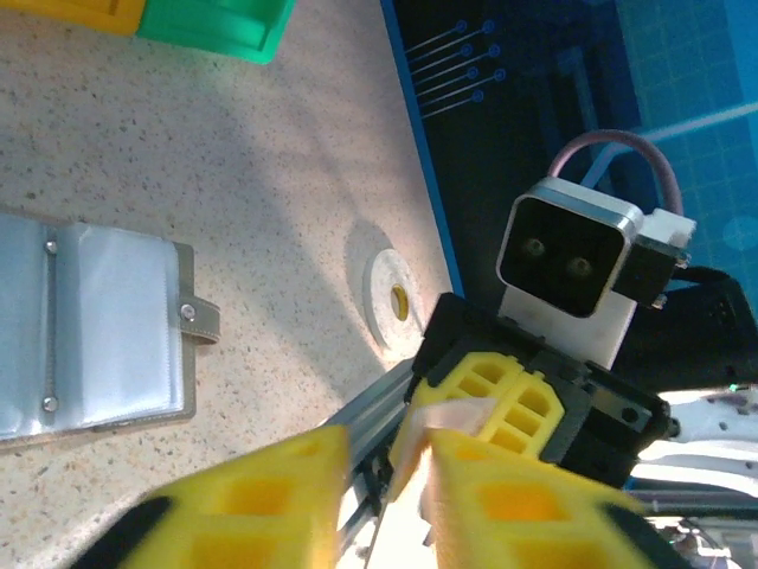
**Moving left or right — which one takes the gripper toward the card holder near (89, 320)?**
left

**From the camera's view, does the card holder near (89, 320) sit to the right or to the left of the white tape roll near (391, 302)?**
left

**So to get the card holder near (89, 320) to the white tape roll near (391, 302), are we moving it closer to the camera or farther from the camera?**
farther

